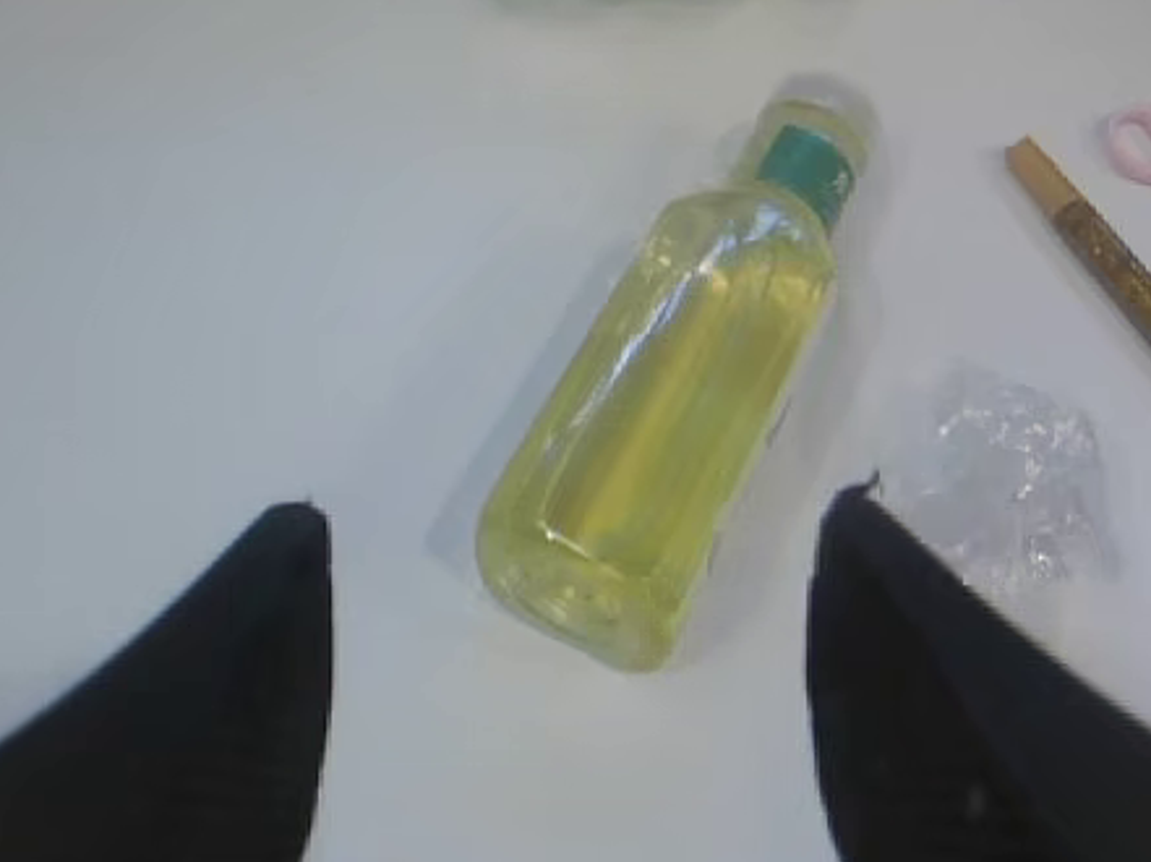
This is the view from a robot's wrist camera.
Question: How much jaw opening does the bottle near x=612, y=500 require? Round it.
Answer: 6 centimetres.

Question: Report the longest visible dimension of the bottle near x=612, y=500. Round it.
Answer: 19 centimetres.

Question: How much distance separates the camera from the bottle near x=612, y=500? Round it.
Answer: 34 centimetres.

